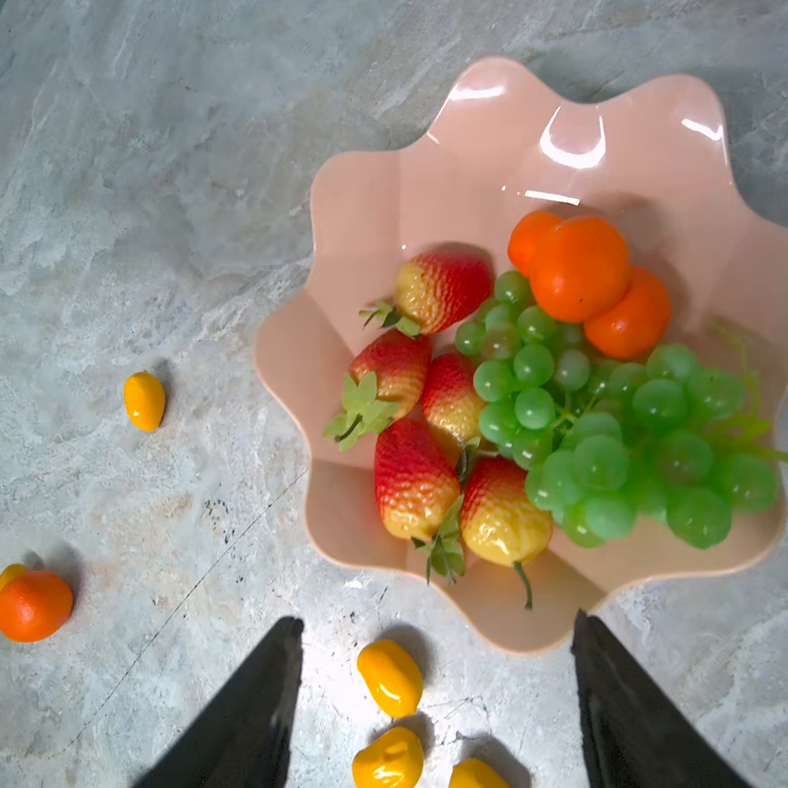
If you covered the right half of this photo with your hand, would most of the fruit bowl at (x=515, y=152) still be visible? no
Sweeping sideways from the photo's centre, which direction gets you to the edge without ever passing the tangerine at (x=580, y=264), right or left? left
